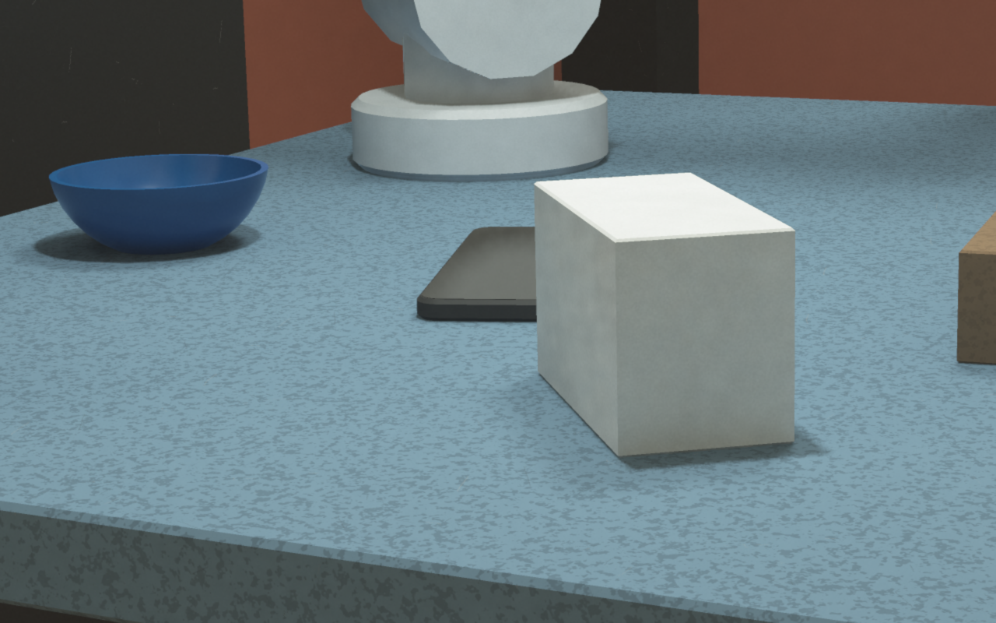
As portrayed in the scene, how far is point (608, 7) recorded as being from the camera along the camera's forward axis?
353.6cm

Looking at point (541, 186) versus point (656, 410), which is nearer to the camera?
point (656, 410)

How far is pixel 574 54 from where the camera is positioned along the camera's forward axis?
11.737 ft

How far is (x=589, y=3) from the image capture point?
114.3 cm

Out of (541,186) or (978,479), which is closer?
(978,479)

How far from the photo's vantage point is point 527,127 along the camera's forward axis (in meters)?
1.135

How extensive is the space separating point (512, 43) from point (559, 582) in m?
0.602

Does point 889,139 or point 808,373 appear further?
point 889,139

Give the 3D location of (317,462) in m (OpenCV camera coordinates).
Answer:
(-0.052, 0.044, 0.671)

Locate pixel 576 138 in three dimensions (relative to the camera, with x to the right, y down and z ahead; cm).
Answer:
(3.9, -8.6, 115.3)

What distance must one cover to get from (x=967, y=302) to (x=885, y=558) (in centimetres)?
20.2

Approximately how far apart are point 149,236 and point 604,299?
0.341m

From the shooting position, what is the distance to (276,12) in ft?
11.613

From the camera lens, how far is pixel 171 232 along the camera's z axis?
0.961 m

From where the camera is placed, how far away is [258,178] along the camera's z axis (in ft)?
3.209

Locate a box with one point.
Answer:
(666,312)

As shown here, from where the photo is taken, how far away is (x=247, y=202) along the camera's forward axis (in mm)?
977

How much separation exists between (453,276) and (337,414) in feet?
0.550
